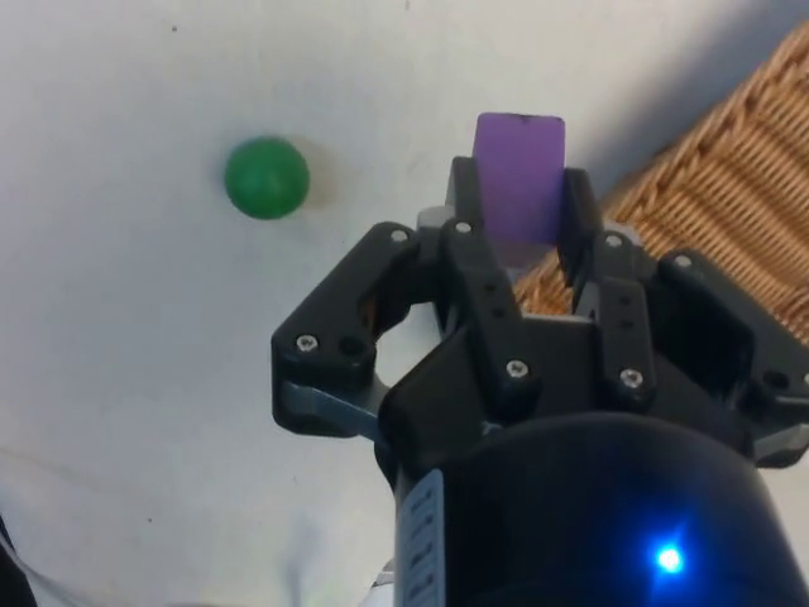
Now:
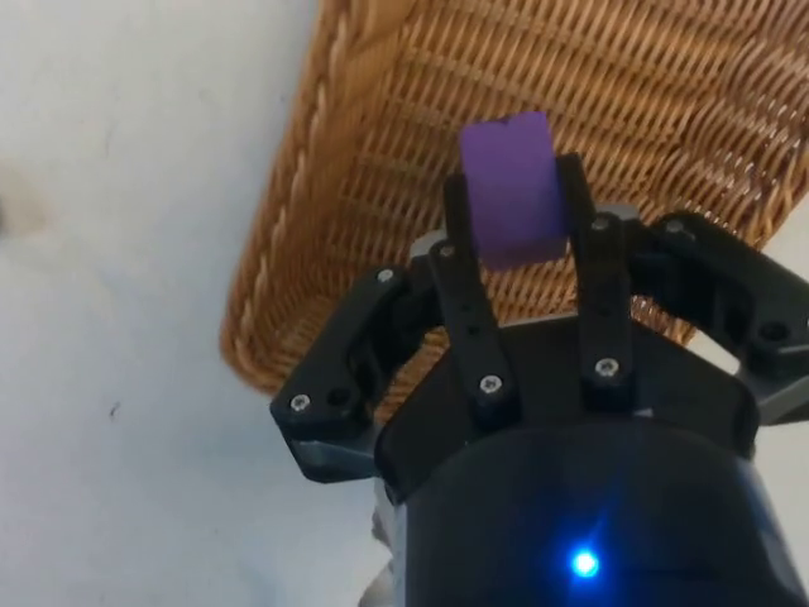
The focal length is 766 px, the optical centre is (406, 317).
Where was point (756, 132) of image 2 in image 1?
out of view
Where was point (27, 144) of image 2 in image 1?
[353, 144]
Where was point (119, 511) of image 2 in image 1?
[223, 446]
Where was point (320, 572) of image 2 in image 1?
[359, 536]
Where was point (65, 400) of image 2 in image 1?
[243, 343]
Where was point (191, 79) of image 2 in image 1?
hidden
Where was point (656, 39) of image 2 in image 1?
out of view
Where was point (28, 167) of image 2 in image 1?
[343, 160]
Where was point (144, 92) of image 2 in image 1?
[466, 136]
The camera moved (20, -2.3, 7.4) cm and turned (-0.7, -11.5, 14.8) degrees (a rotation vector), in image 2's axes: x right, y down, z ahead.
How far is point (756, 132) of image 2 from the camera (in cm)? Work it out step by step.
Match in image 1: out of view, so can't triangulate
Depth ≈ 31.1 cm
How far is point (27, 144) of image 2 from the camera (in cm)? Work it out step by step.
Match in image 1: (353, 144)
Lens distortion: small
Without the rotation = (353, 144) rotated by (0.7, 11.5, -14.8) degrees = (462, 134)
Parallax in x = 462 − 27 = 435 px
Pixels from centre = 462 − 406 = 56 px
Depth = (focal length × move right − pixels from centre × move ahead) ÷ parallax = (766 × 20 − 56 × 7.4) ÷ 435 = (15320 − 414.4) ÷ 435 = 14905.6 ÷ 435 = 34.3 cm
